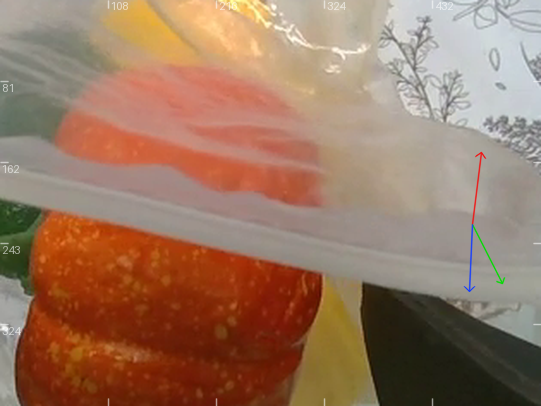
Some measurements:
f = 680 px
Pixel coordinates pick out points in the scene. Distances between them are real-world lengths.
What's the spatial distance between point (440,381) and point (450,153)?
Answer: 6.9 inches
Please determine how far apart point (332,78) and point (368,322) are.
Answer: 6.4 inches
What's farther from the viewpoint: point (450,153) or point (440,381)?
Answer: point (450,153)
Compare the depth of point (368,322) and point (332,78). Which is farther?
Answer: point (332,78)
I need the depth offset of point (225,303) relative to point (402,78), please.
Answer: -6.7 inches
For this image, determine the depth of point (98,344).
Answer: 4.6 inches
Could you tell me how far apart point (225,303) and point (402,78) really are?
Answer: 7.7 inches
